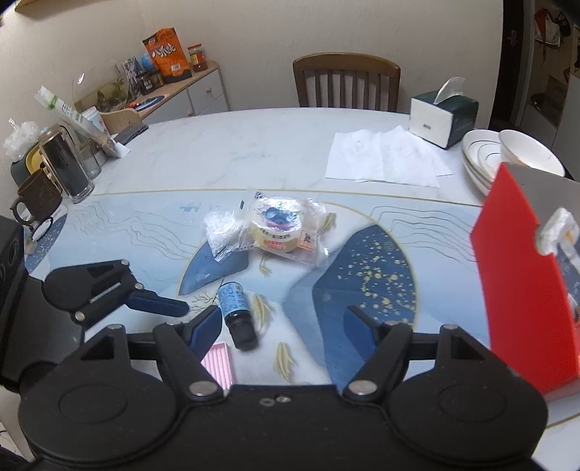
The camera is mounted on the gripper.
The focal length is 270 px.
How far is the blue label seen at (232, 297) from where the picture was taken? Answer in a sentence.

From the lens, the blue label seen at (232, 297) is about 236 mm away.

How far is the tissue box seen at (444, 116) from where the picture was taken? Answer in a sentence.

From the lens, the tissue box seen at (444, 116) is about 348 mm away.

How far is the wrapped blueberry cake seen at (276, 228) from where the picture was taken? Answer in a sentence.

From the lens, the wrapped blueberry cake seen at (276, 228) is about 263 mm away.

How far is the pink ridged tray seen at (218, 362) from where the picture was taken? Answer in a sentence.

From the lens, the pink ridged tray seen at (218, 362) is about 218 mm away.

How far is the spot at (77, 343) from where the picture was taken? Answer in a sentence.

From the lens, the spot at (77, 343) is about 130 mm away.

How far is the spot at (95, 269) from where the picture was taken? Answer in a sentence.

From the lens, the spot at (95, 269) is about 183 mm away.

